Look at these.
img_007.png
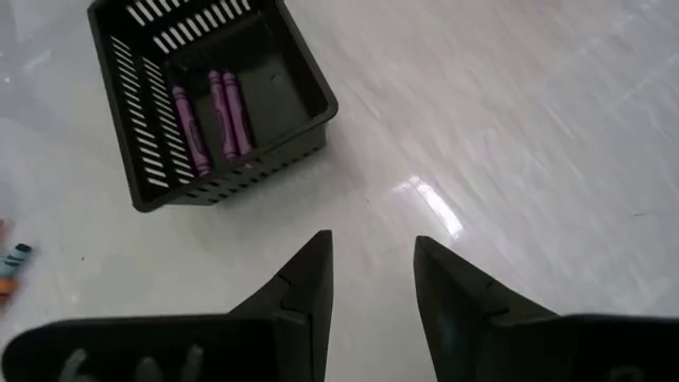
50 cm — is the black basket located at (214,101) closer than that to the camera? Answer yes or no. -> Yes
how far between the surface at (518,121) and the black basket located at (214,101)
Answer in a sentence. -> It's about 19.9 cm.
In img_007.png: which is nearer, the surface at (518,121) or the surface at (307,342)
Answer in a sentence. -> The surface at (307,342) is the nearer one.
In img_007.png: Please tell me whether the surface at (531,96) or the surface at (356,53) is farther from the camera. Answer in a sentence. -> The surface at (356,53), it's more distant.
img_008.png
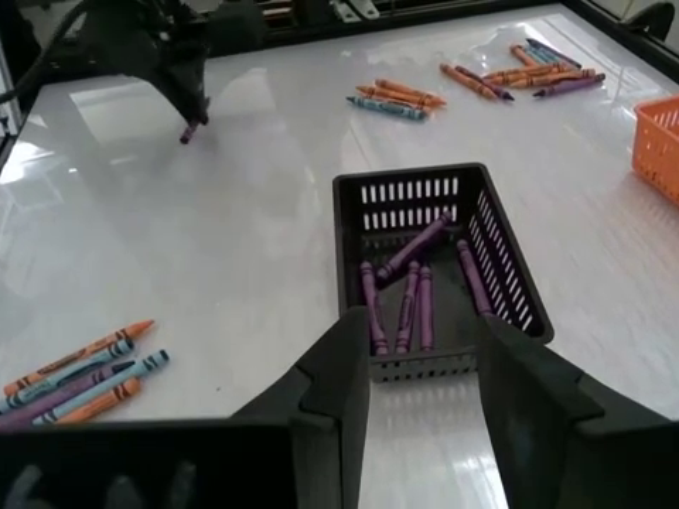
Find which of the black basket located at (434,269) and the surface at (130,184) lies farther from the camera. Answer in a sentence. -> It's the surface at (130,184).
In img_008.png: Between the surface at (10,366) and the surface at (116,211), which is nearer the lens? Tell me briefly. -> The surface at (10,366), it seems.
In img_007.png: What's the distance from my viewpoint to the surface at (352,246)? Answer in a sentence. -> It's 19.6 cm away.
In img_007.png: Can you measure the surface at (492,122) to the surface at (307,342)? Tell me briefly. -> Approximately 18.2 cm.
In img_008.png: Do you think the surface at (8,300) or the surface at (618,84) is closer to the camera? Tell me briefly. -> The surface at (8,300), by the look of it.
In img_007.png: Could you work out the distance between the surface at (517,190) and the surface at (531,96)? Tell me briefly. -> Straight line: 6.0 cm.
